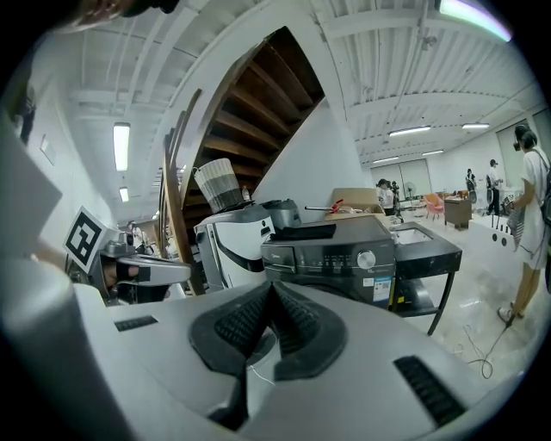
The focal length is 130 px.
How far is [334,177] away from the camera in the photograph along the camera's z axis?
1738 millimetres

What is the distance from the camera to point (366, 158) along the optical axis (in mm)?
4644

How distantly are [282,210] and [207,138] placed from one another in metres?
1.130

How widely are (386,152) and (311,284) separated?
636.4 cm

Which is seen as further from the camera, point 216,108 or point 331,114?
point 331,114

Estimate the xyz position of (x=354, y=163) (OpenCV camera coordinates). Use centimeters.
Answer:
(130.3, -92.3, 188.8)

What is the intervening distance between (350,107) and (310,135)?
46.10 inches

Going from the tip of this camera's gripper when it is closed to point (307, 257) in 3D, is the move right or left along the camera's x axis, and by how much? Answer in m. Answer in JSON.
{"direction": "right", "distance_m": 0.139}

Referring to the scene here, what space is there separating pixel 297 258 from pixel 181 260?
65.67 inches

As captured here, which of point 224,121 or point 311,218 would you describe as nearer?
point 224,121

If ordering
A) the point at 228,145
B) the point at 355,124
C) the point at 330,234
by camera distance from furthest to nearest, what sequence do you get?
the point at 355,124 → the point at 228,145 → the point at 330,234

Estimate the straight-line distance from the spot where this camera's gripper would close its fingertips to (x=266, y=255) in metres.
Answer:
0.568

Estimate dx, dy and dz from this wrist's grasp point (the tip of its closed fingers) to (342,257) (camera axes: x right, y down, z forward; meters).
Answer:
(0.255, 0.092, 0.341)

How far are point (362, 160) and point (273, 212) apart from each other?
18.877 feet

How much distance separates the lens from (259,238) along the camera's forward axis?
3.308 feet

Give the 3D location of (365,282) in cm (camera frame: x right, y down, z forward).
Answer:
(34.0, 24.6, 40.9)

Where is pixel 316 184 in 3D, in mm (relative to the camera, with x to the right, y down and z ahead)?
(596, -500, 1848)

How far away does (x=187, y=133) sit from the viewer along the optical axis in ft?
3.879

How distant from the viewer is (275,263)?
630mm

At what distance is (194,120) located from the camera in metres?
1.112

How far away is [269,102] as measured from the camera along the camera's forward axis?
122.5 cm

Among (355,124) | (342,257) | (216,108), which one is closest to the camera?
(342,257)

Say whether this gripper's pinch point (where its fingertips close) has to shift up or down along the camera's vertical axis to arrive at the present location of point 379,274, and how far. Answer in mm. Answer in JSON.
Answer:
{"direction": "down", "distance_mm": 152}

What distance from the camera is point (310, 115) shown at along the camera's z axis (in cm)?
164.5

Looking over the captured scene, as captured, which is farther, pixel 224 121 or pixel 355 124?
pixel 355 124

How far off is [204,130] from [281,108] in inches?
40.10

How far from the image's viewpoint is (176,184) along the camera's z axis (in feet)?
4.715
